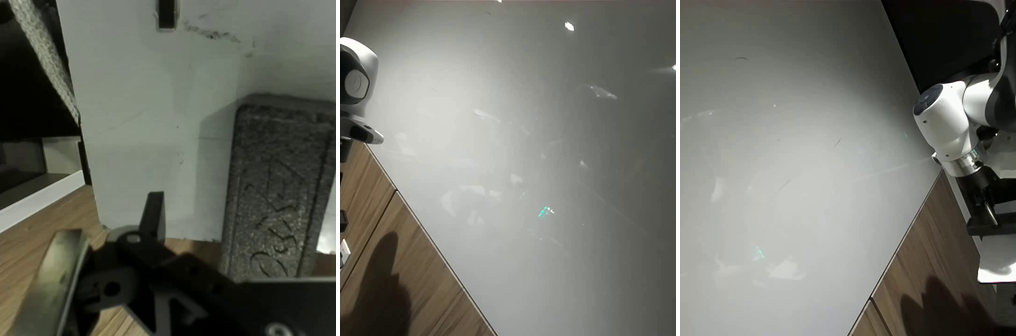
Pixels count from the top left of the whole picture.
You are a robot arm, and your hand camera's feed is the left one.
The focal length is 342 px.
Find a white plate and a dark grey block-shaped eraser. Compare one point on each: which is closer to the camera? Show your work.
White plate: pixel (142, 154), depth ≈ 22.1 cm
Dark grey block-shaped eraser: pixel (280, 177), depth ≈ 16.8 cm
Comparison: 16.8 < 22.1
Closer: dark grey block-shaped eraser
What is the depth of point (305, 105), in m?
0.166
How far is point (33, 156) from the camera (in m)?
1.421
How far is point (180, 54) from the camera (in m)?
0.193
